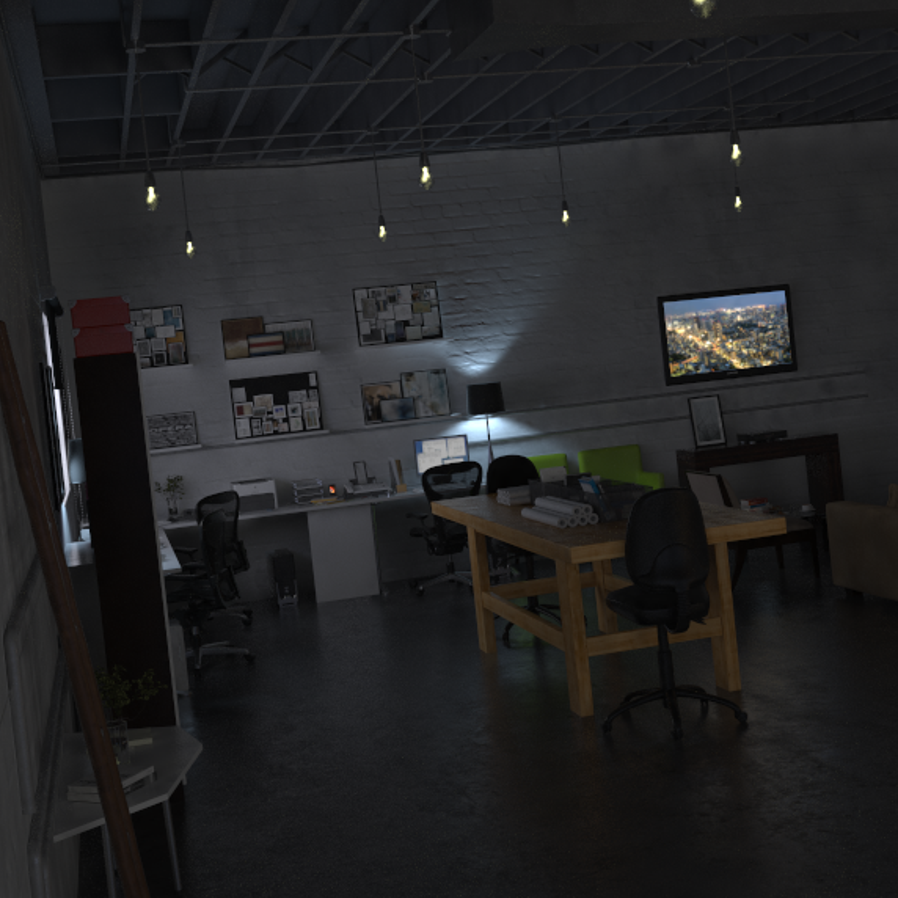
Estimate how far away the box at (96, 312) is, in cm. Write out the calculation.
Edge pixels: (70, 314), (129, 309)
Physical span ≈ 26.7 cm
Span in pixels = √((129 − 70)² + (314 − 309)²) = 59 px
Focal length ≈ 1390 px
Distance from the camera = focal length × physical span ÷ span in pixels = 1390 × 26.7 ÷ 59 = 629.0 cm
